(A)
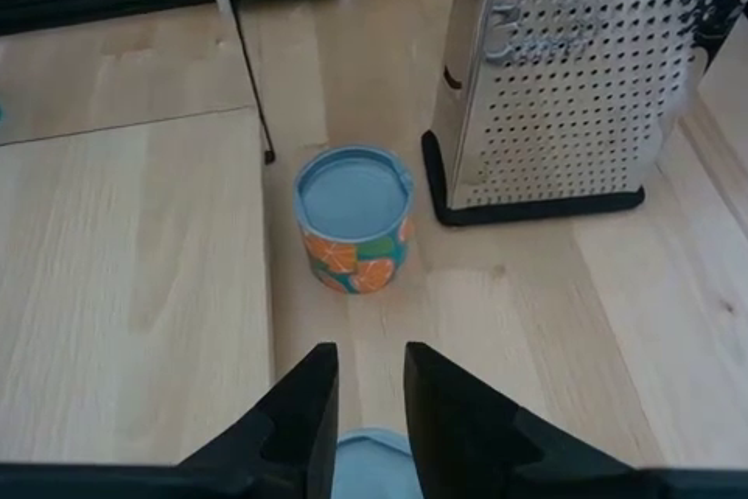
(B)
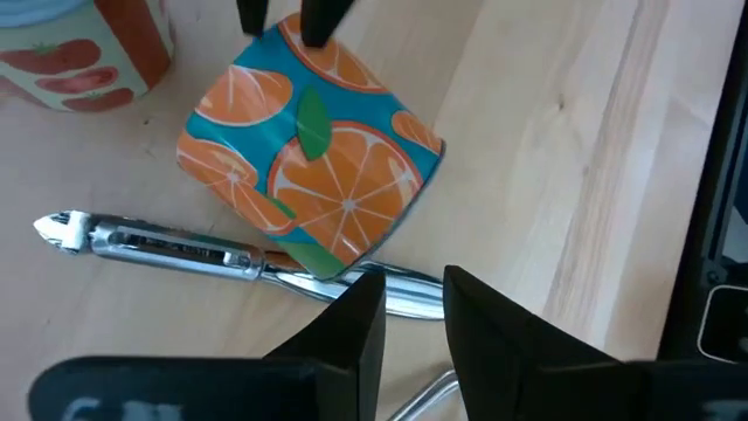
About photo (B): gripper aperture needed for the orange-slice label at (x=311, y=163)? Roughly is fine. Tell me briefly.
Just about 0.06 m.

